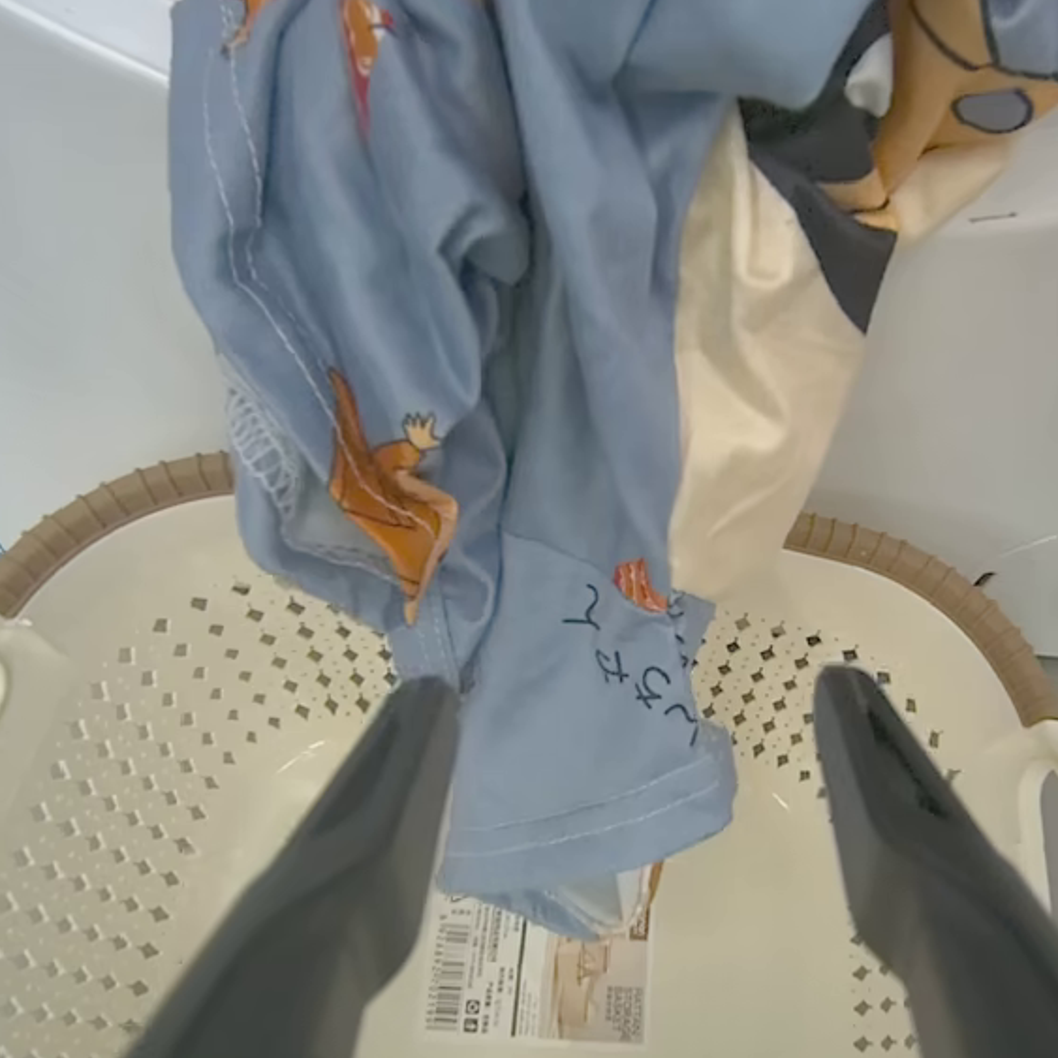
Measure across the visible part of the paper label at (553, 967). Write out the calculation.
Physical size ≈ 7.7 cm
Edges: (434, 962), (646, 972)
Size in pixels = sqrt((646 - 434)^2 + (972 - 962)^2) = 212 px
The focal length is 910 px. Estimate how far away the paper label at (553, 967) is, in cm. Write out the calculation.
Depth = focal length * physical size / size in pixels = 910 * 7.7 / 212 = 33.1 cm
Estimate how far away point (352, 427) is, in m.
0.141
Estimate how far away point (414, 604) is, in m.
0.172
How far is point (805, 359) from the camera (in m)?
0.164
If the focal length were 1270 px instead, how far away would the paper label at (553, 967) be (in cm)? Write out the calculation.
Depth = focal length * physical size / size in pixels = 1270 * 7.7 / 212 = 46.1 cm
